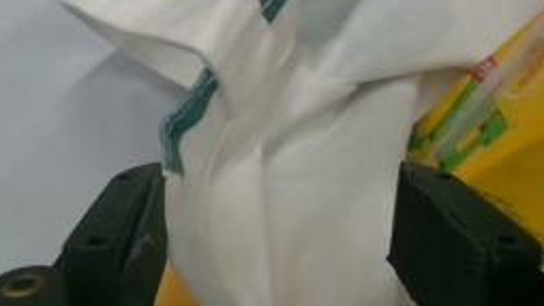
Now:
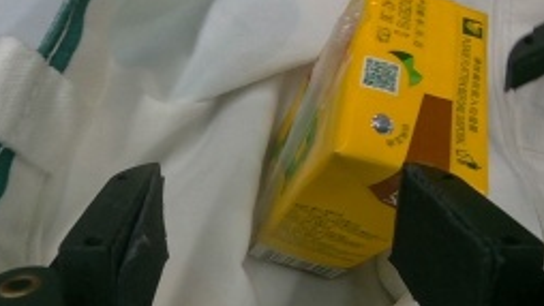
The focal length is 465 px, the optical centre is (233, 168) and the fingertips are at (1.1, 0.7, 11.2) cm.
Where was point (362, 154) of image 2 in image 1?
out of view
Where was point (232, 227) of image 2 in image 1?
[377, 199]
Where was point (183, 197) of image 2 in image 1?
[326, 168]
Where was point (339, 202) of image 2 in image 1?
[514, 191]
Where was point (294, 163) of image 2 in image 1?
[457, 152]
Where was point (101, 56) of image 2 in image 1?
[293, 19]
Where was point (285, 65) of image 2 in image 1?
[436, 64]
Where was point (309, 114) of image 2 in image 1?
[484, 106]
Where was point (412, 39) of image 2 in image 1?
out of view
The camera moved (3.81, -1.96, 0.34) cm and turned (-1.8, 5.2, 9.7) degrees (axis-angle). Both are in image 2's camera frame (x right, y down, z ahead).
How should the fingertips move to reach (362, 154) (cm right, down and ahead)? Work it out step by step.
Same point in image 1: out of view, so can't triangulate
Depth by eye: about 11.3 cm
Right of the camera = (x - centre x) * depth / focal length = (362 - 233) * 11.3 / 465 = 3.1 cm
Down from the camera = (y - centre y) * depth / focal length = (154 - 168) * 11.3 / 465 = -0.3 cm
From the fingertips = (right, down, depth) - fingertips = (3.1, -0.3, 11.3) - (1.1, 0.7, 11.2) = (2.0, -1.0, 0.1) cm
If I closed now, would that point be between the fingertips? maybe
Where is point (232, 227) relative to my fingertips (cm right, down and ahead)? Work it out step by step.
Same point in image 1: (377, 199)
Lens distortion: small
With the camera's turn undone = (377, 199) rotated by (1.8, -5.2, -9.7) degrees = (334, 163)
Parallax in x = 334 - 232 = 102 px
Pixels from centre = 334 - 233 = 101 px
Depth = (focal length * move right - pixels from centre * move ahead) / parallax = (465 * 3.81 - 101 * 0.34) / 102 = (1771.65 - 34.34) / 102 = 1737.31 / 102 = 17.0 cm
Right of the camera = (x - centre x) * depth / focal length = (232 - 233) * 17.0 / 465 = 0.0 cm
Down from the camera = (y - centre y) * depth / focal length = (227 - 168) * 17.0 / 465 = 2.2 cm
From the fingertips = (right, down, depth) - fingertips = (0.0, 2.2, 17.0) - (1.1, 0.7, 11.2) = (-1.1, 1.5, 5.8) cm
If I closed now, would that point be between the fingertips? no
